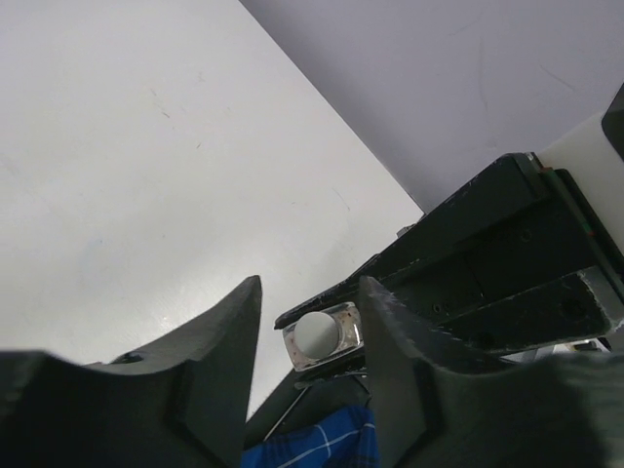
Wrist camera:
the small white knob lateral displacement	right 0.3 cm
